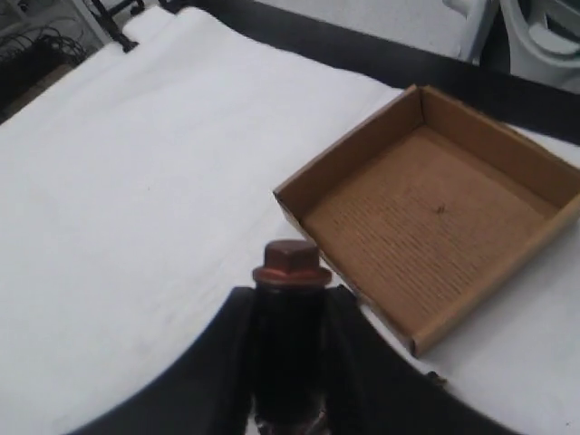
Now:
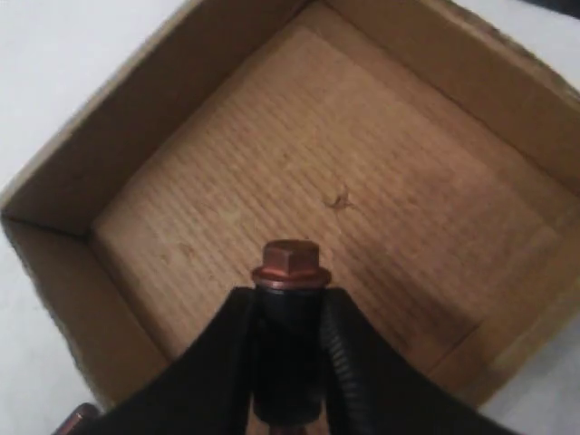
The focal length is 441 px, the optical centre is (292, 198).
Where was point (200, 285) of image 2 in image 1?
[363, 245]
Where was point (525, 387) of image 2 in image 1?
[540, 290]
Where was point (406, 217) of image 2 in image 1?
[475, 216]
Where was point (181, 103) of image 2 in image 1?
[356, 161]
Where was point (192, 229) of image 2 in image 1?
[358, 220]
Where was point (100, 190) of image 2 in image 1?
[311, 197]
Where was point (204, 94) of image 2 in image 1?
[366, 159]
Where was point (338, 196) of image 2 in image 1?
[439, 207]
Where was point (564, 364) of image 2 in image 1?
[559, 279]
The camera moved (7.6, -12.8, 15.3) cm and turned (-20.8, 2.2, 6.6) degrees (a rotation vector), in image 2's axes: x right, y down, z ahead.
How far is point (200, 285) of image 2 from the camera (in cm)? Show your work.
In image 1: (363, 245)
Lens distortion: small
Without the rotation = (363, 245) rotated by (20.8, -2.2, -6.6) degrees = (343, 75)
Disparity in y = 75 − 285 = -210 px
Pixels from centre = 75 − 198 = -123 px
Depth = (focal length × move down − pixels from centre × move ahead) ÷ disparity = (441 × (-12.8) − (-123) × 15.3) ÷ (-210) = (-5644.8 − (-1881.9)) ÷ (-210) = -3762.9 ÷ (-210) = 17.9 cm
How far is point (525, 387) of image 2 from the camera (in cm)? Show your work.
In image 1: (540, 290)
Lens distortion: small
Without the rotation = (540, 290) rotated by (20.8, -2.2, -6.6) degrees = (518, 100)
Disparity in y = 100 − 387 = -287 px
Pixels from centre = 100 − 198 = -98 px
Depth = (focal length × move down − pixels from centre × move ahead) ÷ disparity = (441 × (-12.8) − (-98) × 15.3) ÷ (-287) = (-5644.8 − (-1499.4)) ÷ (-287) = -4145.4 ÷ (-287) = 14.4 cm
